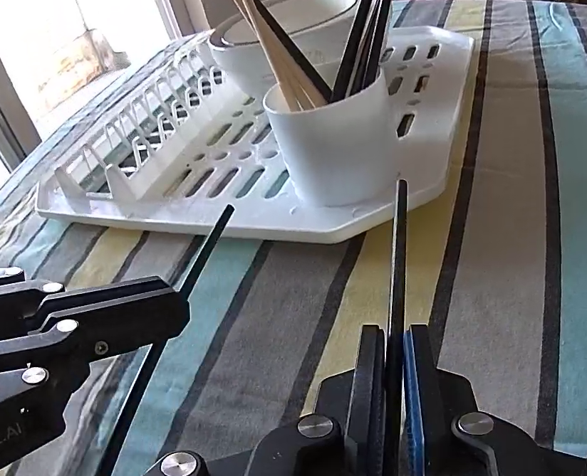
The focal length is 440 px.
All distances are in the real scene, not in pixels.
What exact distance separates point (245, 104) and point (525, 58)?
0.849ft

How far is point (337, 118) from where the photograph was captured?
205 mm

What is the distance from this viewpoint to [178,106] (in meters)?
0.444

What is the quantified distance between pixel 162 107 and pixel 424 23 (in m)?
0.300

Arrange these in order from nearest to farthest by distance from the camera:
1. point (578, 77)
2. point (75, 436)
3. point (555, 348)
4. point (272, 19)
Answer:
1. point (555, 348)
2. point (75, 436)
3. point (272, 19)
4. point (578, 77)

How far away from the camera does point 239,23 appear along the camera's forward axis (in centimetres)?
36.3

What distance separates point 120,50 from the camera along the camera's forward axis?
2902 mm

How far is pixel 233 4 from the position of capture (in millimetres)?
1249

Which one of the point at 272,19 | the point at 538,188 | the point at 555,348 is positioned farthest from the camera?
the point at 272,19

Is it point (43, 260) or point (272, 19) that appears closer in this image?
point (272, 19)

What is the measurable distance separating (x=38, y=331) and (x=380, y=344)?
0.119 meters

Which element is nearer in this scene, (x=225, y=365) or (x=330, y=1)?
(x=225, y=365)

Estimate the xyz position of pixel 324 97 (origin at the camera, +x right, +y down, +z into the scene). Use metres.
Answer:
(0.016, -0.081, 0.244)

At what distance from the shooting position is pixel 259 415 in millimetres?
180

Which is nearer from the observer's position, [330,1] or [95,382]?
[95,382]

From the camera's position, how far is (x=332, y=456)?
7.4cm

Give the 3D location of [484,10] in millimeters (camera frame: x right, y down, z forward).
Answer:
(214, -273, 432)

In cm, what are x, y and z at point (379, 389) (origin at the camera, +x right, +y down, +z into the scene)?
(1.8, 3.3, 9.0)

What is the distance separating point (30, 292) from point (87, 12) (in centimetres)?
380.7

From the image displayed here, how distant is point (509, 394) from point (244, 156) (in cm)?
24.7

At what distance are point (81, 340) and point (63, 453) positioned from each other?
0.406ft

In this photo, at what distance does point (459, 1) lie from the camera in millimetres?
470

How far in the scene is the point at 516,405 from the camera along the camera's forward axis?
14.5 cm
